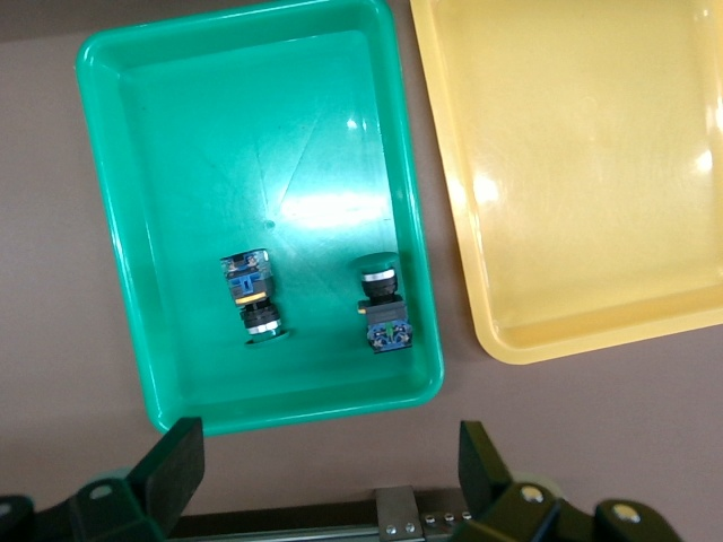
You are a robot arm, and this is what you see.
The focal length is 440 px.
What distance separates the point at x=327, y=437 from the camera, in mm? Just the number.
392

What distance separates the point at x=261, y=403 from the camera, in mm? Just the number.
383

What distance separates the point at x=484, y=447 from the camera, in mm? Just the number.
126

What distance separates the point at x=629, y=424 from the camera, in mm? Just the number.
389

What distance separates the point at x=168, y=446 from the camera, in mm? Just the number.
127

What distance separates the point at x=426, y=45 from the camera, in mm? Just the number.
336

